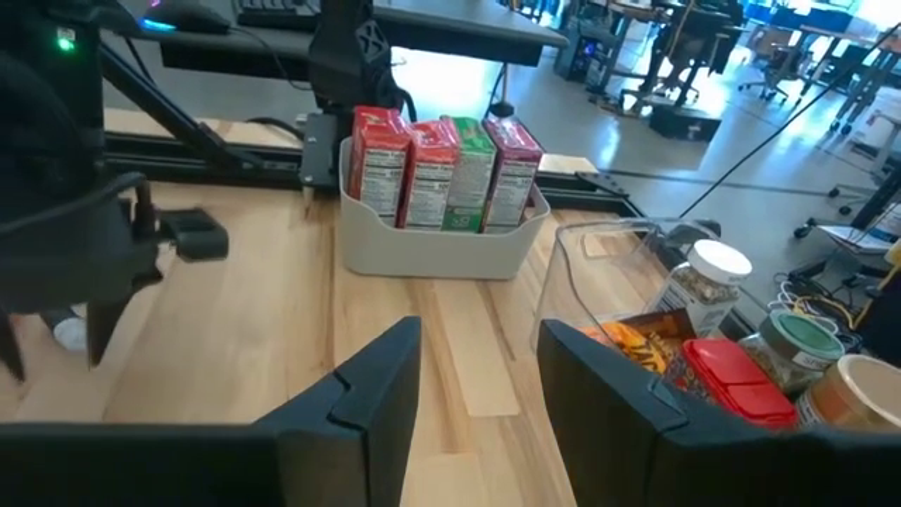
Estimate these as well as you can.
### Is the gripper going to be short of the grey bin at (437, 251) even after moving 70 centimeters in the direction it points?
no

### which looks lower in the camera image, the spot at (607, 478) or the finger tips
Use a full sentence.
In the camera image, the spot at (607, 478) appears lower than the finger tips.

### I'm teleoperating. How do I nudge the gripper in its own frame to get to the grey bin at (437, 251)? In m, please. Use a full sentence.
Measured from the fingertips in the gripper's frame, the grey bin at (437, 251) lies 0.020 meters left, 0.089 meters down and 0.302 meters forward.

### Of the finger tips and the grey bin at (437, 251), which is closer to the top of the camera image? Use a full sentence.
The grey bin at (437, 251) is nearer the top of the camera image than the finger tips.

